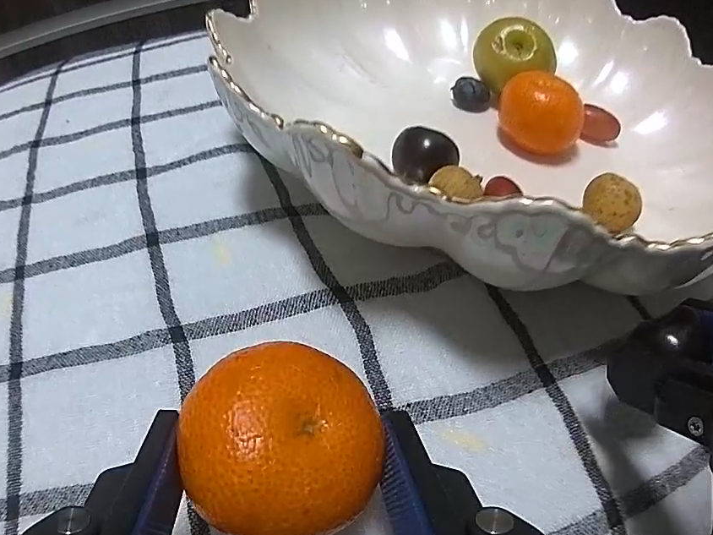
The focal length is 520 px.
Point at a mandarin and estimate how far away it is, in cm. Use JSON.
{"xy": [280, 427], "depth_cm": 9.7}
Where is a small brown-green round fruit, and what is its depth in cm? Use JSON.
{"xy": [509, 46], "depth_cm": 23.3}
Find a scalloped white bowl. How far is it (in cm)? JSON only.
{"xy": [355, 57], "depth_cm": 28.3}
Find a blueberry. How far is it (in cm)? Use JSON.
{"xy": [467, 95], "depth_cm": 25.2}
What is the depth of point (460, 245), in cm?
14.3
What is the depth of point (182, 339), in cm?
18.0
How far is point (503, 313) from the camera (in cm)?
17.9
